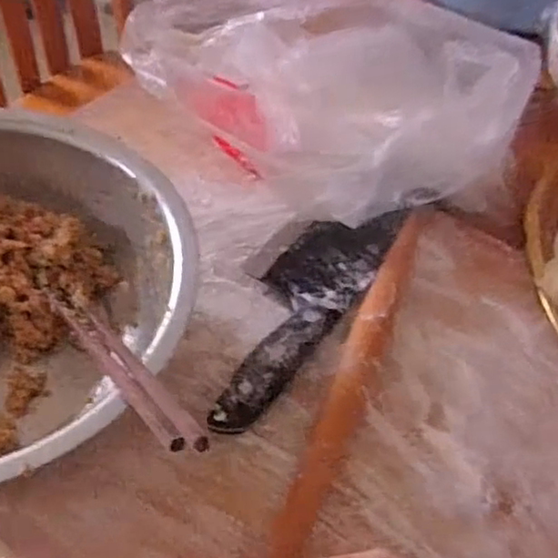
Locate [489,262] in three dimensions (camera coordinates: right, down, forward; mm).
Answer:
(152, -8, 513)

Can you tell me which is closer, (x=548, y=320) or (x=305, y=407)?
(x=305, y=407)

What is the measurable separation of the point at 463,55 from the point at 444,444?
294 mm

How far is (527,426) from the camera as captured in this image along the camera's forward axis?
1.378 feet

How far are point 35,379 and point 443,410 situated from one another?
0.258 meters

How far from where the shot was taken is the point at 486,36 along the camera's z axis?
518 mm

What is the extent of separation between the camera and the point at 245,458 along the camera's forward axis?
1.225 feet

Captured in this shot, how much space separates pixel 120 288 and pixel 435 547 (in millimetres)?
255

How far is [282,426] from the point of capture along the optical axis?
389 millimetres

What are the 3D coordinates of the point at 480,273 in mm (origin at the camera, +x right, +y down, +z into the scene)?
(144, 0, 506)

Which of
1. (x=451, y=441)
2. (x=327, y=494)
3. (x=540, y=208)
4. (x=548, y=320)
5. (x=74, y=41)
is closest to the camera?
(x=327, y=494)

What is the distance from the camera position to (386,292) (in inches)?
17.81

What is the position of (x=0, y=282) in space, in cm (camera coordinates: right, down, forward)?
(-17.8, 0.3, 40.4)

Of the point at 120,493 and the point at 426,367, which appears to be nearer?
the point at 120,493

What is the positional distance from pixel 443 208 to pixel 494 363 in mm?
142

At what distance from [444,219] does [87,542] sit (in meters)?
0.356

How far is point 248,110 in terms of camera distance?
545mm

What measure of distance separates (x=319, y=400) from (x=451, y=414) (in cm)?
8.6

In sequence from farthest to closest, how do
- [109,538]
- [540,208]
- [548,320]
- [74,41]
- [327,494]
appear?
[74,41]
[540,208]
[548,320]
[327,494]
[109,538]

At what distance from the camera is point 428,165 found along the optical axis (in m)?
0.554

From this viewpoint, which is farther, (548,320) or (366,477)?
(548,320)

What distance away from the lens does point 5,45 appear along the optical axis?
1.119 meters

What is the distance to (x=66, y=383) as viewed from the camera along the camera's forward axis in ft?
1.307
